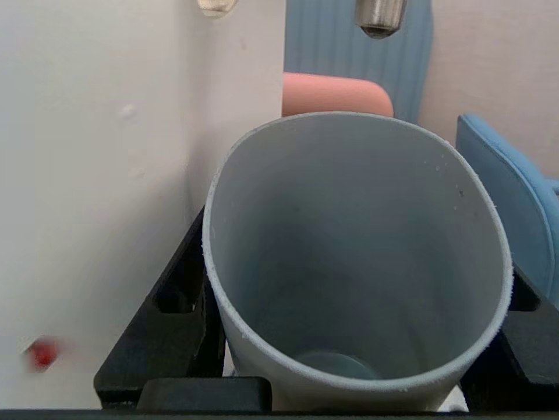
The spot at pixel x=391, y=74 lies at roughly 1.409 m from the camera.
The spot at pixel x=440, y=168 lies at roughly 0.109 m from the camera.
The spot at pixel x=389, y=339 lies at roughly 0.149 m from the camera.
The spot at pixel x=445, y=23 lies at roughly 1.291 m from the camera.
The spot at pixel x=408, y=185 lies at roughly 0.120 m from the camera.
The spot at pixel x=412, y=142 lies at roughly 0.116 m from the camera.
